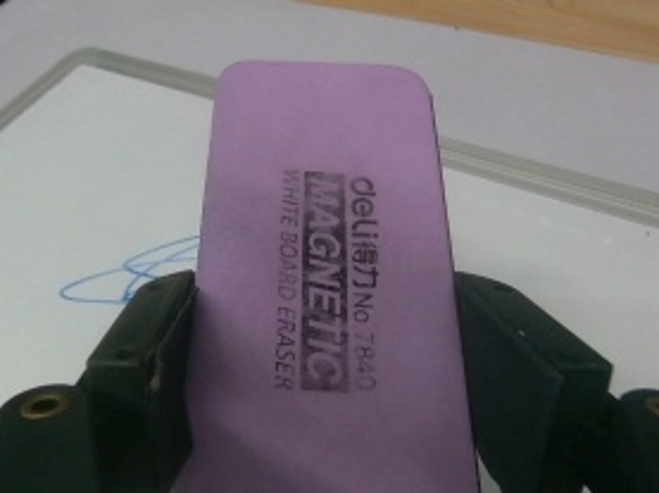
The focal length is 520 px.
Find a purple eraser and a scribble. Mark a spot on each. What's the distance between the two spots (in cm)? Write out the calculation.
Purple eraser: at (329, 479), depth ≈ 7.9 cm
Scribble: at (113, 284), depth ≈ 24.5 cm
Difference in the image plane ≈ 8.9 cm
Depth difference = 24.5 − 7.9 = 16.6 cm
Distance = √(difference in the image plane² + depth difference²) = √(8.9² + 16.6²) = 18.8 cm
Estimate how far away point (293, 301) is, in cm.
8.9
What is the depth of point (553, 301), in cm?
19.9
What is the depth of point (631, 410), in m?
0.06
